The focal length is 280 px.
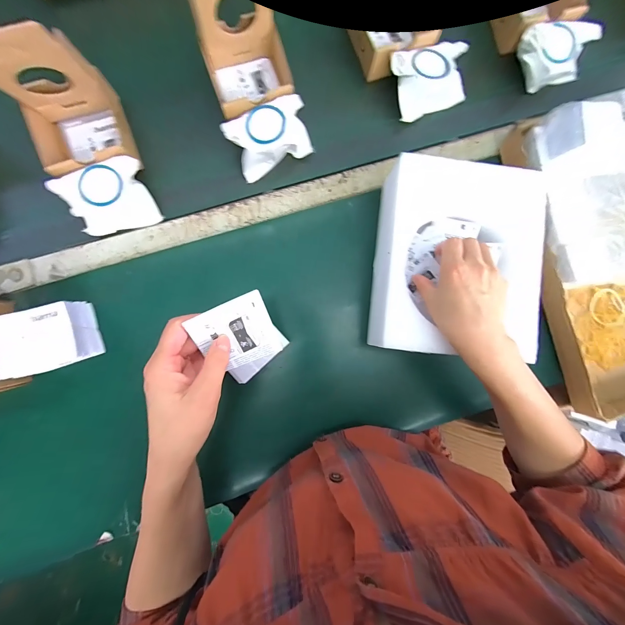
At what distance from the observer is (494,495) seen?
25.3cm

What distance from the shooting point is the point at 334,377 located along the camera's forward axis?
427mm

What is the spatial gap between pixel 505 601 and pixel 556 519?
0.354 ft

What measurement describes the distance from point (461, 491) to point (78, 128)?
2.120 feet

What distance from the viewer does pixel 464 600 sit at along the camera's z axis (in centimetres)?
16.9

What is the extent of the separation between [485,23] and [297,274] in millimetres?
490

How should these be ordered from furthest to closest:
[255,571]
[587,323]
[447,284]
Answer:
1. [587,323]
2. [447,284]
3. [255,571]

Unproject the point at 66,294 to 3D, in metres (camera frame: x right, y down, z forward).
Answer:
(-0.333, -0.025, 0.379)

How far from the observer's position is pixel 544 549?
210mm

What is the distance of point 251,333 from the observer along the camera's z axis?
284 millimetres

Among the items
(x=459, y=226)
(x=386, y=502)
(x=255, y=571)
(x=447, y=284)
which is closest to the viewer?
(x=255, y=571)

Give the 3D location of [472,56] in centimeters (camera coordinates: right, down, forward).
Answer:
(25.8, -41.1, 44.8)

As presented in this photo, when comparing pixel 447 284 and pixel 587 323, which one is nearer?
pixel 447 284

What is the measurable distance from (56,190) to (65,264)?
95 millimetres

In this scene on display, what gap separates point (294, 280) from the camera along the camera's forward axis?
0.420 metres

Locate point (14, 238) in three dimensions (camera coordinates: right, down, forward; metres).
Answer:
(-0.429, -0.107, 0.402)

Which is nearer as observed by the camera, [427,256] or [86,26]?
[427,256]

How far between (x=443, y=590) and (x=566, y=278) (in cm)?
38.6

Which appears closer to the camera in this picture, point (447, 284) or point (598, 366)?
point (447, 284)

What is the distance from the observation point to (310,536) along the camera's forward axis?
0.217 meters

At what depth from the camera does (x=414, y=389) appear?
415 mm

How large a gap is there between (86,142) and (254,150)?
24.5 cm

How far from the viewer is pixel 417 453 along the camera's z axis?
1.010 ft
